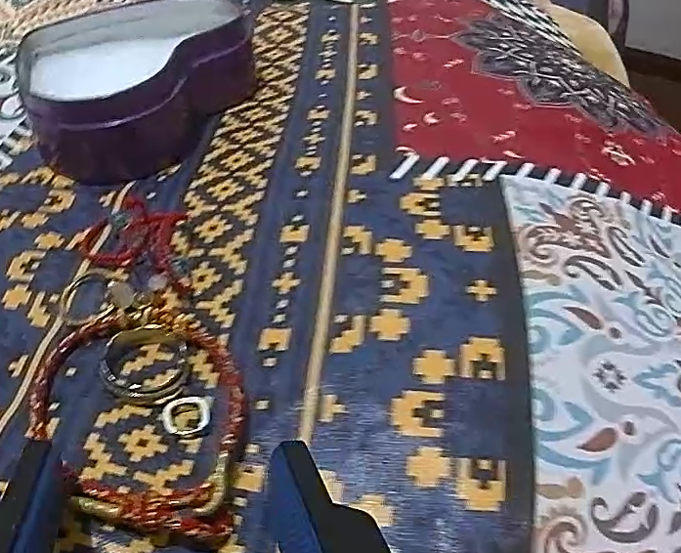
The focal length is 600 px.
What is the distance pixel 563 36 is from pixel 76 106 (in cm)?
37.1

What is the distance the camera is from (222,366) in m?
0.140

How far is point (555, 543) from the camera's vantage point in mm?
111

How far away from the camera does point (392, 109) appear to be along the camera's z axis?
222 millimetres

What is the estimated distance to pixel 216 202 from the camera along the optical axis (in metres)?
0.181

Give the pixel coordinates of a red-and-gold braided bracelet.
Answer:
(153, 501)

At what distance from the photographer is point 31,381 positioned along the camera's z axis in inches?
5.28

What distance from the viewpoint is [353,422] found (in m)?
0.130

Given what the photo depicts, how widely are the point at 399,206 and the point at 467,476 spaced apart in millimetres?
85

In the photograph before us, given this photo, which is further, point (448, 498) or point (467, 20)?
point (467, 20)

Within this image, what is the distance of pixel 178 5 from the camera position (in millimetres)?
238

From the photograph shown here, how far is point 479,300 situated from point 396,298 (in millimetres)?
22

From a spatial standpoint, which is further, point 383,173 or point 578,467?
point 383,173

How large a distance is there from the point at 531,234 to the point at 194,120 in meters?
0.123

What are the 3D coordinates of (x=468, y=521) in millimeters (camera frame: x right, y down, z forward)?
(28, 48, 115)

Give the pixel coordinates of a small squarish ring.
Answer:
[188,415]

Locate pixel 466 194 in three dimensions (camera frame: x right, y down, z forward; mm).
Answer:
(40, -25, 183)

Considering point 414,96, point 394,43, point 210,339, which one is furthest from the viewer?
point 394,43

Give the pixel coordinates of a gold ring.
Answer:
(144, 371)

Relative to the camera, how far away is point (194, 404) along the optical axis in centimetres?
13.3
